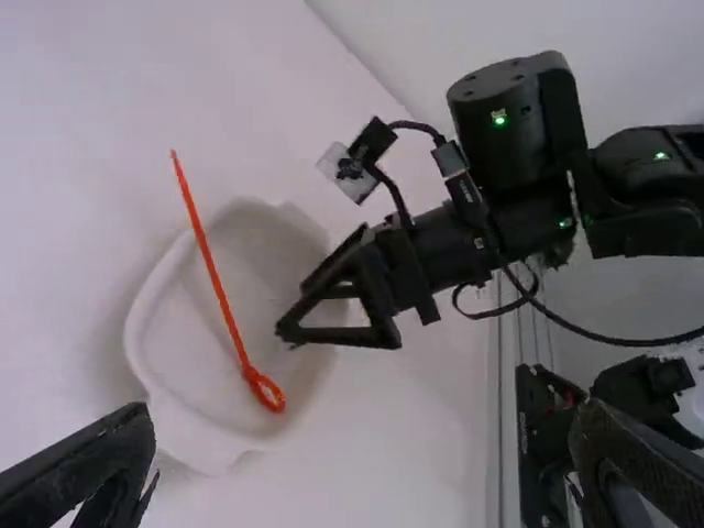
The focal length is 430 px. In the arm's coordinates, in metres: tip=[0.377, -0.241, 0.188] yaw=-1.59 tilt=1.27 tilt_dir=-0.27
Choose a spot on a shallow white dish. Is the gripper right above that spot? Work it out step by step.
Shallow white dish: at (149, 319)
Going straight down, the gripper lands: below the image
Offset right in the image ≈ -0.024 m
Offset up in the image ≈ 0.127 m
Image right, in the arm's axes = (cos(yaw), sin(yaw)) = (cos(-1.59), sin(-1.59)) = (-0.019, -1.000)
Image up, in the arm's axes = (-sin(yaw), cos(yaw)) = (1.000, -0.019)
Move = offset right · image right + offset up · image up = -0.024 · (-0.019, -1.000) + 0.127 · (1.000, -0.019) = (0.127, 0.022) m
Goal = tip + move = (0.377, -0.241) + (0.127, 0.022) = (0.504, -0.219) m
Length of the move = √(0.127² + 0.022²) = 0.129 m
Lined up (within 0.02 m)? 0.129 ≥ 0.02, so no
